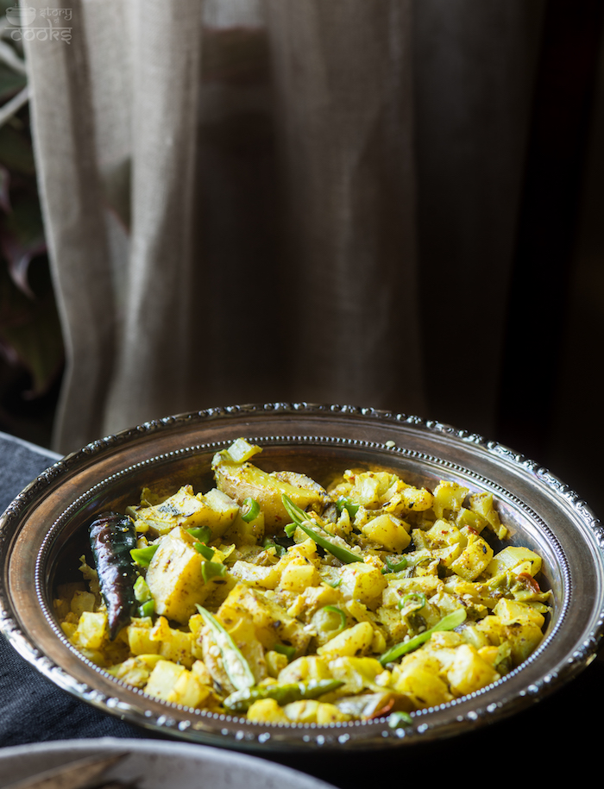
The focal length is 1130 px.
(1) Give me the width of the whole dried chili pod near (115, 566), please.
Solution: 15 millimeters.
(2) What's the grasp width for the green chili slice near (280, 693)?
Solution: 8 millimeters.
(3) How wide is the diced potato piece near (267, 489), so I know how far to open the claw?
A) 26 millimeters
B) 44 millimeters
Solution: A)
(4) What does the green chili slice near (280, 693) measure lengthwise?
A) 23 millimeters
B) 74 millimeters
C) 13 millimeters
D) 42 millimeters
Solution: D)
(5) Which is nearer in depth, the diced potato piece near (267, 489) or the green chili slice near (280, 693)?
A) the green chili slice
B) the diced potato piece
Solution: A)
(6) What's the end-to-end length of the diced potato piece near (267, 489)?
A) 49 millimeters
B) 35 millimeters
C) 18 millimeters
D) 25 millimeters
Solution: A)
(7) how long the stir fry dish near (306, 593) in real life
A) 334 millimeters
B) 189 millimeters
Solution: B)
